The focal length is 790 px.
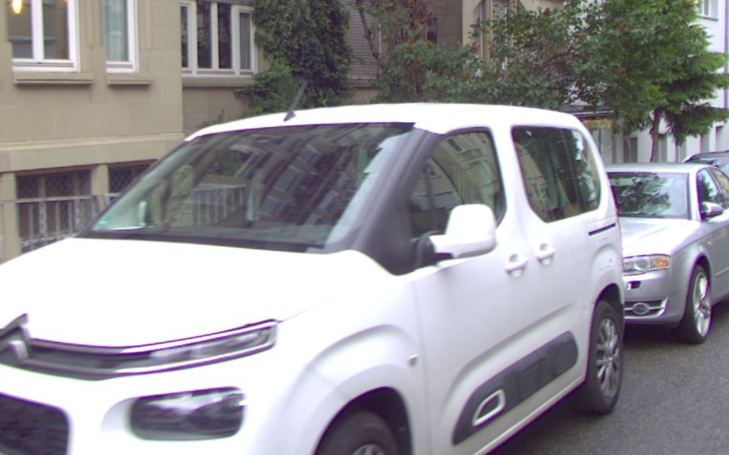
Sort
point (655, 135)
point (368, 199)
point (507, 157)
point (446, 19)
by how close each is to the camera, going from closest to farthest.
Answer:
point (368, 199) < point (507, 157) < point (446, 19) < point (655, 135)

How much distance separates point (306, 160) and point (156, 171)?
142 centimetres

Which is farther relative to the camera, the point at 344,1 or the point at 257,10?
the point at 344,1

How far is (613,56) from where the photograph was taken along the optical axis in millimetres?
13235

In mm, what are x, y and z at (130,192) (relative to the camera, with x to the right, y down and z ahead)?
(-1151, -157, 3781)

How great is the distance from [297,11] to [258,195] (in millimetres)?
7588

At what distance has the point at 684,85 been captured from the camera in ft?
86.6

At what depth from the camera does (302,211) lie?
4.87m

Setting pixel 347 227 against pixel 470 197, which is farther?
pixel 347 227

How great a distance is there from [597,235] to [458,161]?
141cm

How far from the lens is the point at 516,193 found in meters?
4.01

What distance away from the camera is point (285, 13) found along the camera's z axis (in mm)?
13737

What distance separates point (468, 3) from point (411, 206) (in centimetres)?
1477

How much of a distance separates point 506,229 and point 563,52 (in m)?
11.3

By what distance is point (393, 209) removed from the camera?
3108 millimetres

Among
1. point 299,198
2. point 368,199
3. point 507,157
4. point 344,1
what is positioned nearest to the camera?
point 368,199

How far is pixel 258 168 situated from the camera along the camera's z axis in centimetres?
478

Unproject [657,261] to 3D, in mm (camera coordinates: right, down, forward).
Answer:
(2215, 229, 6743)

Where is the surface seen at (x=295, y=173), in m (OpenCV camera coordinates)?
(-0.43, -0.32, 4.94)

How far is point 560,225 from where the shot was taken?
4412 mm

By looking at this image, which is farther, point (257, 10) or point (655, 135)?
point (655, 135)

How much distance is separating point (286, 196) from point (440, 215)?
1736mm

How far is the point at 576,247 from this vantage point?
4561mm
